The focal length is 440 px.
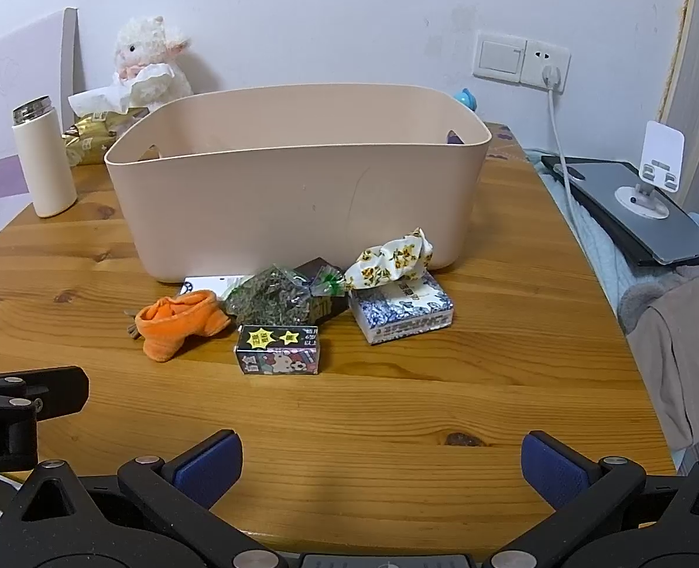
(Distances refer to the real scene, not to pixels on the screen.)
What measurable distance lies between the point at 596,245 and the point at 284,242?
0.453 m

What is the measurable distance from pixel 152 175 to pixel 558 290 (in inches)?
13.15

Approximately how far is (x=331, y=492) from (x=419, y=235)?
170mm

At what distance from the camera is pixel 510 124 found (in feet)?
2.448

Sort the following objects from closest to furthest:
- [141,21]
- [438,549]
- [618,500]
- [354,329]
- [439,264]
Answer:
[618,500] < [438,549] < [354,329] < [439,264] < [141,21]

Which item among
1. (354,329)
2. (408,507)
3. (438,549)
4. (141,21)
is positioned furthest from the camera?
(141,21)

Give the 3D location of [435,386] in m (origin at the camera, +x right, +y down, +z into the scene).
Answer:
(0.054, 0.065, 0.267)

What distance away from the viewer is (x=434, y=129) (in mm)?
436

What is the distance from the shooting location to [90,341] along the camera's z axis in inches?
11.85

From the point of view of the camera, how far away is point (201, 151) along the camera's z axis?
459 millimetres

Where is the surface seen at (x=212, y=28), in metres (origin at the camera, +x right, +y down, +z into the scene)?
(-0.260, -0.475, 0.683)

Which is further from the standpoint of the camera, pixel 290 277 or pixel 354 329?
pixel 354 329

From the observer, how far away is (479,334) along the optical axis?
0.304 metres

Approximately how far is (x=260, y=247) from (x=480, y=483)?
22.1 cm

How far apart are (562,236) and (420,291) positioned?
0.214m

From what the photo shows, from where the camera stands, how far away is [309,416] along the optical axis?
0.250 metres

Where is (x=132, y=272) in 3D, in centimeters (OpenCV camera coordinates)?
(-20.1, -1.5, 36.9)

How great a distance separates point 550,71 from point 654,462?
697 mm

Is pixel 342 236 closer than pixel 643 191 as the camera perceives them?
Yes

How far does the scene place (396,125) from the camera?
457 millimetres

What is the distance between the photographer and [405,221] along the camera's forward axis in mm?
316

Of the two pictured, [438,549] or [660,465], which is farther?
[660,465]

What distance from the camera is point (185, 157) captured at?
0.879ft
